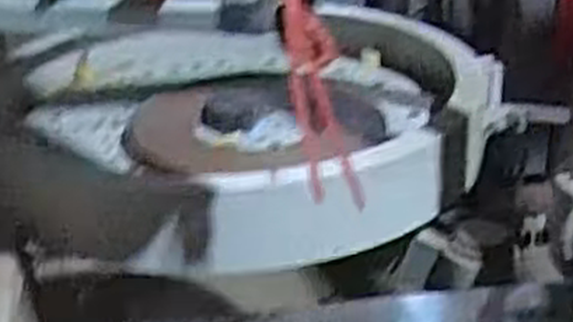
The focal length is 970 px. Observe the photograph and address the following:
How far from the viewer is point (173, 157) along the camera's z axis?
4.063 feet

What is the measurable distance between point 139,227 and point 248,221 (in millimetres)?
113

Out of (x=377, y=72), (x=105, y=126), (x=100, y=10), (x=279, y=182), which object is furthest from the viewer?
(x=377, y=72)

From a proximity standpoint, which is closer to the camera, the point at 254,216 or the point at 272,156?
the point at 254,216

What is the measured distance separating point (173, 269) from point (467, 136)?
38.7 centimetres

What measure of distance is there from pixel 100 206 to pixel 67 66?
0.511 metres

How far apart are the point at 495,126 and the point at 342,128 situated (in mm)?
199

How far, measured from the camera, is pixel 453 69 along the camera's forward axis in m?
1.241

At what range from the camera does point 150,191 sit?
3.273ft

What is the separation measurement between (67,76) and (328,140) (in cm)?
44.3

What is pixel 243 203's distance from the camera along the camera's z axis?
39.63 inches

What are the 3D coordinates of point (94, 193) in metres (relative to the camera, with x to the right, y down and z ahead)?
(-0.196, 0.034, 1.000)

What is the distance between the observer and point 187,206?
99.9 centimetres

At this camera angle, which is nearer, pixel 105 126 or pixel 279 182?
pixel 279 182

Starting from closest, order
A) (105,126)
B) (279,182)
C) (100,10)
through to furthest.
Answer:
(100,10), (279,182), (105,126)

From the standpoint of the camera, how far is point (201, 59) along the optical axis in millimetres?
1532

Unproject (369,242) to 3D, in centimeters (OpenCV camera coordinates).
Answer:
(9.2, 9.1, 107.7)

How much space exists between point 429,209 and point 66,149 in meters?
0.484

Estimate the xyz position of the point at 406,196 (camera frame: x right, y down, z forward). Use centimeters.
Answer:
(13.7, 4.1, 110.7)

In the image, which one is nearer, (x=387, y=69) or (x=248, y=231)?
(x=248, y=231)

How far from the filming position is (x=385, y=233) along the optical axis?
1.094 m

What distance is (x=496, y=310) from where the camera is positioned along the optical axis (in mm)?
905

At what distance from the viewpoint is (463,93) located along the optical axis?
3.874ft
